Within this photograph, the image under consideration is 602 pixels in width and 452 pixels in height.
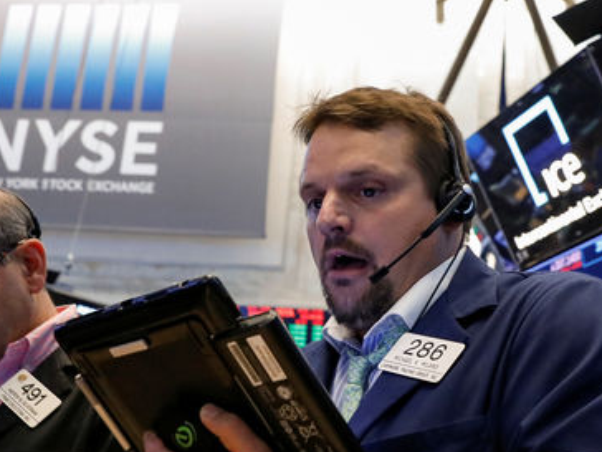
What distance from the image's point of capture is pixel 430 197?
174 centimetres

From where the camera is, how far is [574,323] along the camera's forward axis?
1399mm

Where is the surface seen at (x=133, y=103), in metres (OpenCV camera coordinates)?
(-1.59, -1.15, 9.56)

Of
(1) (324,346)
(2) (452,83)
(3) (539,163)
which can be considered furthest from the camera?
(2) (452,83)

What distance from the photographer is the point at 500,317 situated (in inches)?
59.5

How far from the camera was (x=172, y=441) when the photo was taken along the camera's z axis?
1.26 metres

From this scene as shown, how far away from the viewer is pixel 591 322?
1.39 m

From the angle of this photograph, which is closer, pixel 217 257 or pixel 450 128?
pixel 450 128

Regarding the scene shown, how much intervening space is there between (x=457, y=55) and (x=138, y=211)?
3167mm

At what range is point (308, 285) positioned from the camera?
9.26 meters

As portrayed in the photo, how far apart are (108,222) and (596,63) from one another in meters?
5.47

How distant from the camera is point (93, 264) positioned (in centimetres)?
939

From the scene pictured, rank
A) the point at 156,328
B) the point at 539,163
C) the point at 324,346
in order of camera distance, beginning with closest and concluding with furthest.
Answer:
the point at 156,328
the point at 324,346
the point at 539,163

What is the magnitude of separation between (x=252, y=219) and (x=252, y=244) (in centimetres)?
38

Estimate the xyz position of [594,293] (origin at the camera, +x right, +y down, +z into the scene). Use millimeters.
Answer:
(424, 98, 1455)

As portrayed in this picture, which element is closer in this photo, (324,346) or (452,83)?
(324,346)

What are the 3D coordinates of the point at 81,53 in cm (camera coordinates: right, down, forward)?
(-213, -167, 986)

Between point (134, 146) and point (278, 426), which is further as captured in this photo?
point (134, 146)

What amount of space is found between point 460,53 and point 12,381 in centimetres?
692

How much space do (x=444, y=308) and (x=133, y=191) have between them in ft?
25.6

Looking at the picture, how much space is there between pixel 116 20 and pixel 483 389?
9.09 m

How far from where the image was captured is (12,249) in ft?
7.83

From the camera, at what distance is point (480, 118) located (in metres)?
9.56
